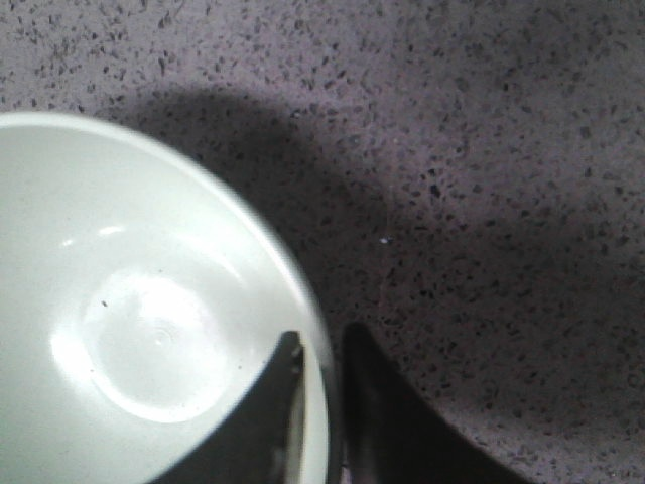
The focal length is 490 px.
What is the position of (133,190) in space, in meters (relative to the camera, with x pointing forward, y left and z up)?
(0.139, 0.052, 0.011)

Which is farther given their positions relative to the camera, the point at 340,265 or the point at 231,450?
the point at 340,265

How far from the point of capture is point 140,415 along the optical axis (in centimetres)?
16.6

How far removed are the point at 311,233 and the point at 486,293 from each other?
0.183 ft

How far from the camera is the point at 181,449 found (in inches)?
6.53

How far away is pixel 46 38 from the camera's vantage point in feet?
0.538

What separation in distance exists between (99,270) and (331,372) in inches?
3.77

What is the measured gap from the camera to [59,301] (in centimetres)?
16.1

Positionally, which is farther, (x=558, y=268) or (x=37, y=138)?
(x=558, y=268)

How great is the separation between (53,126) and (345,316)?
0.314ft

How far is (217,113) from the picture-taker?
0.516 feet

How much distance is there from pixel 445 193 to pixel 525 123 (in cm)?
3.0

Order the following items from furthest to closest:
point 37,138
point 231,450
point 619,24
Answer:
point 619,24 → point 37,138 → point 231,450

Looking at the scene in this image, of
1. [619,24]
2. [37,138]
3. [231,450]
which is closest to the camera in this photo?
[231,450]

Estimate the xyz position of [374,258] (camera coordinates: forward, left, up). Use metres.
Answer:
(0.154, -0.017, -0.009)

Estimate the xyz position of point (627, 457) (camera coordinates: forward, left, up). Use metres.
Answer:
(0.148, -0.091, -0.067)

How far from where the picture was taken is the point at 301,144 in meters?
0.154

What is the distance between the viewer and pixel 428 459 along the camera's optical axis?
0.064 m

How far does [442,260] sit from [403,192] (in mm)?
24

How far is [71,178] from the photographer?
0.436 ft

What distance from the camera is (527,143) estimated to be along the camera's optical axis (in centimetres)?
14.5

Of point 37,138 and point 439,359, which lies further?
point 439,359

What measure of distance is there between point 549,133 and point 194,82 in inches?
4.27
